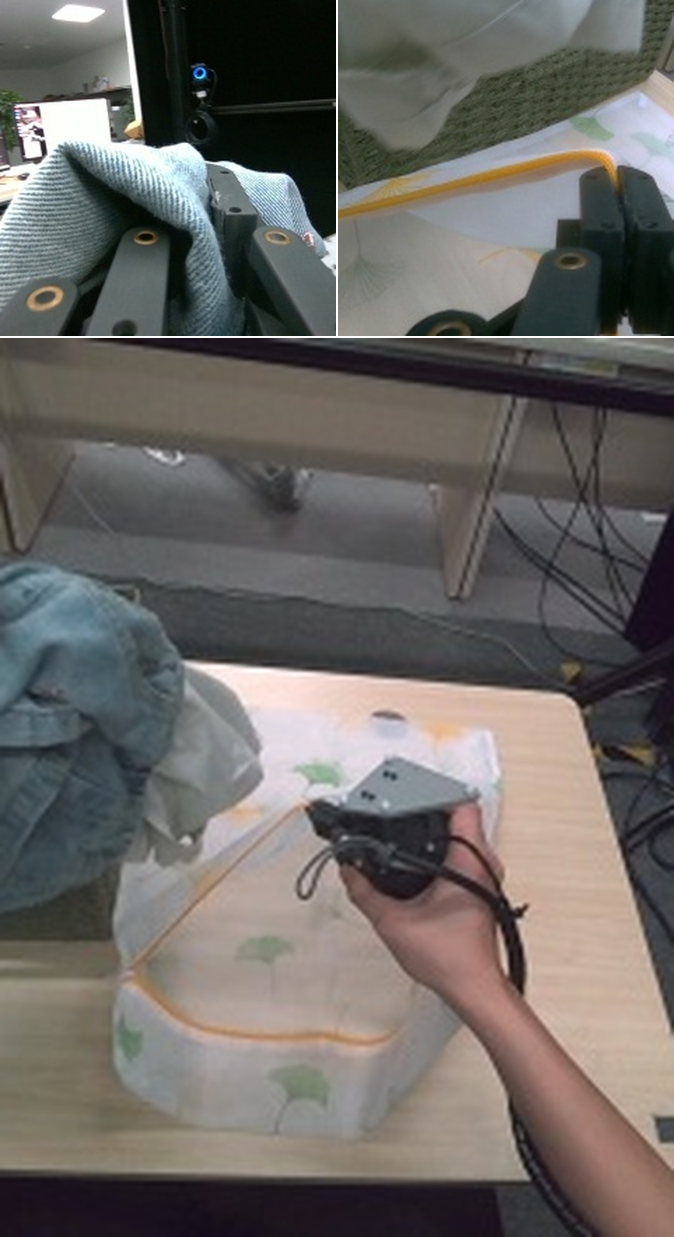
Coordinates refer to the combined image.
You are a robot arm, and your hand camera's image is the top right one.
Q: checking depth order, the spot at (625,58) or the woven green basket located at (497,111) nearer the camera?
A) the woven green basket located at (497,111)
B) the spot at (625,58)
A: A) the woven green basket located at (497,111)
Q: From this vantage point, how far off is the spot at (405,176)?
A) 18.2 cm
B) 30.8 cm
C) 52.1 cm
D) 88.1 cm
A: B) 30.8 cm
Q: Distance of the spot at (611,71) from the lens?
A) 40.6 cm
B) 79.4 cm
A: A) 40.6 cm
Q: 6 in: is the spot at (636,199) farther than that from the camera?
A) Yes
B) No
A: B) No
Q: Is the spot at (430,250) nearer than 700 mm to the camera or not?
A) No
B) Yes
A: B) Yes
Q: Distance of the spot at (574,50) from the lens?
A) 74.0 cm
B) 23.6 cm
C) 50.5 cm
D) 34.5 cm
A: D) 34.5 cm
